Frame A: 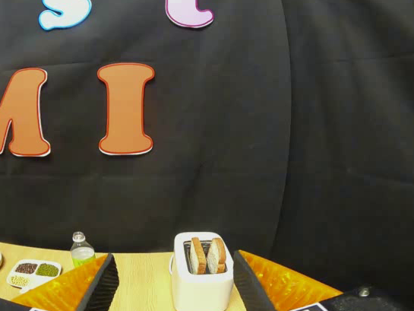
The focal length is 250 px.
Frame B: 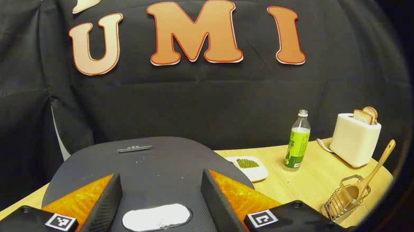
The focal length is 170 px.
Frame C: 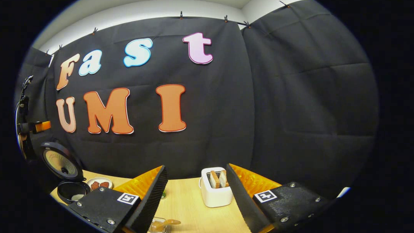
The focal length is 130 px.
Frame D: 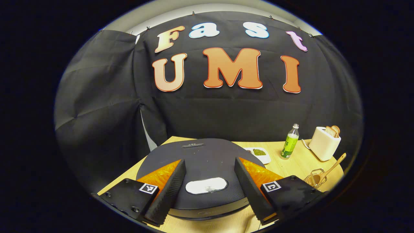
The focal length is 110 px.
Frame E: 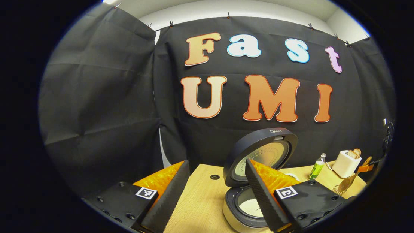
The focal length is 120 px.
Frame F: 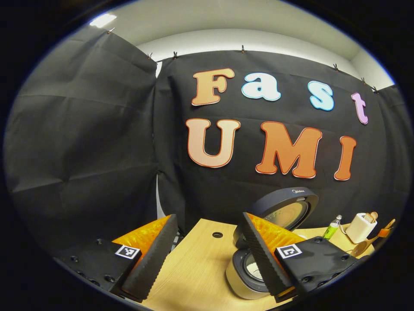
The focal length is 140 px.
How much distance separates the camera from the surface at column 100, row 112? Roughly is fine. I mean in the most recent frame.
About 49cm.

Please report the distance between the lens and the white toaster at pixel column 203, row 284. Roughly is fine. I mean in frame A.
About 39cm.

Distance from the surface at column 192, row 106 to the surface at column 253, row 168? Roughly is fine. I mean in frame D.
About 62cm.

